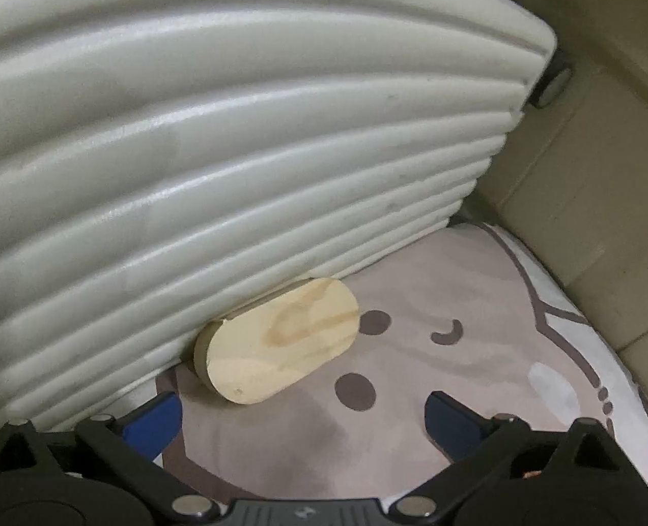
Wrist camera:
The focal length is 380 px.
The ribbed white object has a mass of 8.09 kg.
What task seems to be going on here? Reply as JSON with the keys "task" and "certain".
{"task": "possibly reaching for the rounded wooden piece beside the ribbed white object", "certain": false}
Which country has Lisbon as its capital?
Portugal
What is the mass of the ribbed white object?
The ribbed white object has a mass of 8.09 kg.
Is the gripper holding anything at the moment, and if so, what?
No, the gripper's jaws are open and nothing is held between them.
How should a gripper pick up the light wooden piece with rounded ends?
Grip it gently across its narrower sides.
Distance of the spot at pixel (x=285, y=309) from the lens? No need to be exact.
roughly 8 inches
